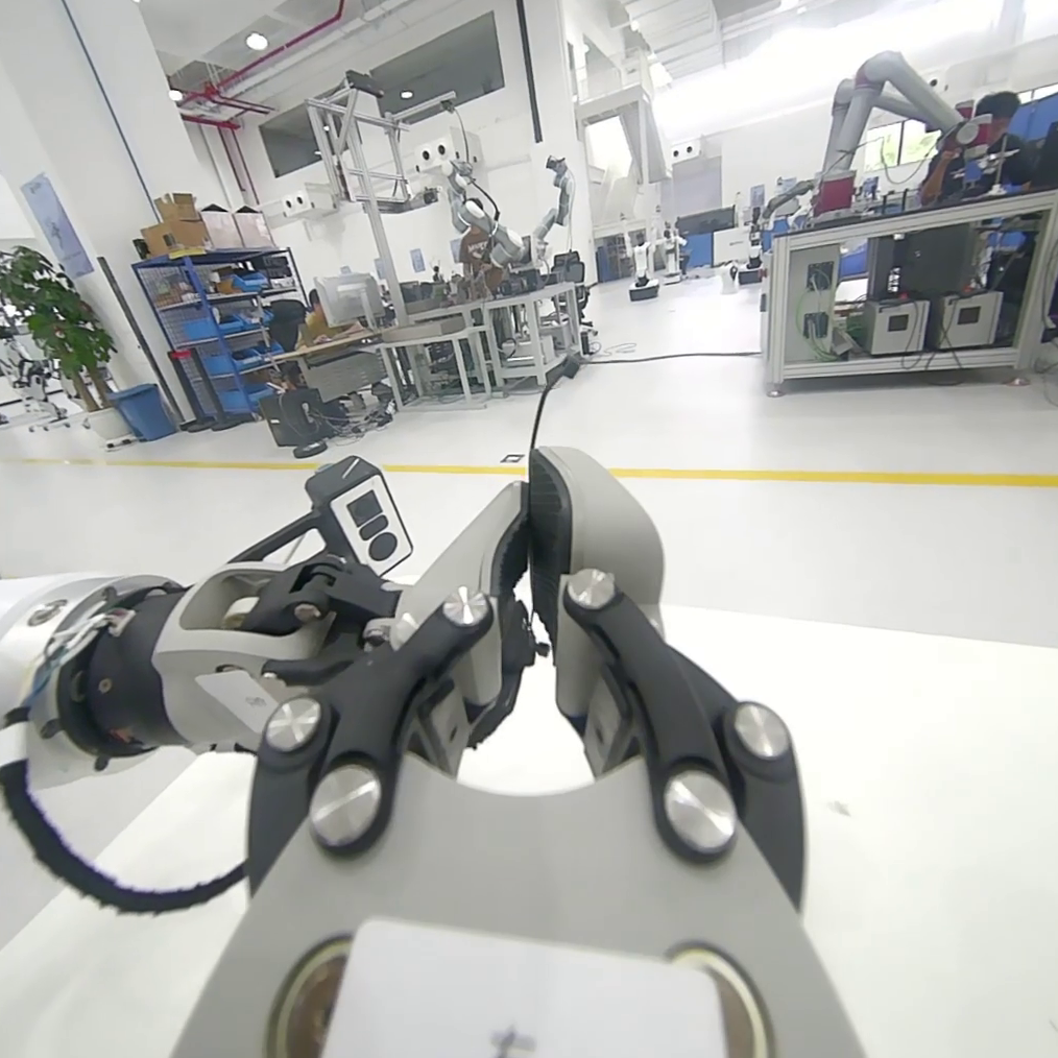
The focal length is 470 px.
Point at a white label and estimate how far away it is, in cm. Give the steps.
Position in the image: (425, 993)
Edges: (340, 991), (715, 991)
Apparent span = 715 − 340 = 375 px
Actual span ≈ 3.4 cm
Distance from the camera = focal length × actual span ÷ apparent span = 470 × 3.4 ÷ 375 = 4.3 cm
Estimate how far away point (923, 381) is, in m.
2.63
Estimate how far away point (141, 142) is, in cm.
390.2
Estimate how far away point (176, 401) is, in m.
4.45
